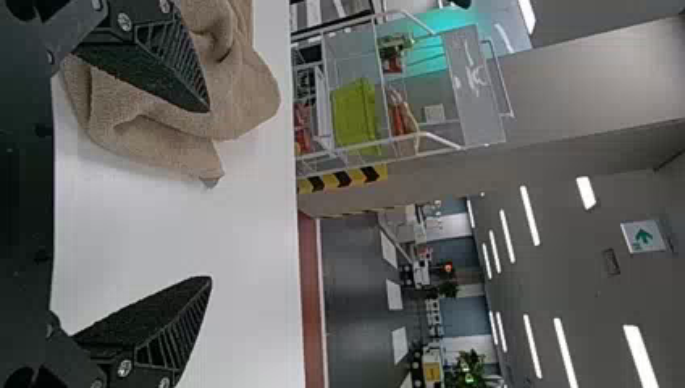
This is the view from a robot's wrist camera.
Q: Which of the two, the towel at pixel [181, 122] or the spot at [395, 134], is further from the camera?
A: the spot at [395, 134]
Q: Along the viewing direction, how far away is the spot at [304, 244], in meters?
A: 2.879 meters
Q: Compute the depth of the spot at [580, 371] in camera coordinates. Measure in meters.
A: 4.857 meters
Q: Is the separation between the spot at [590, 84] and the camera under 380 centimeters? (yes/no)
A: yes
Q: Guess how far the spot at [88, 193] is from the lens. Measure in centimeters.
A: 26.4 centimeters
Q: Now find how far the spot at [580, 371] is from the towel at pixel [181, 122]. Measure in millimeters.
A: 6224 millimeters
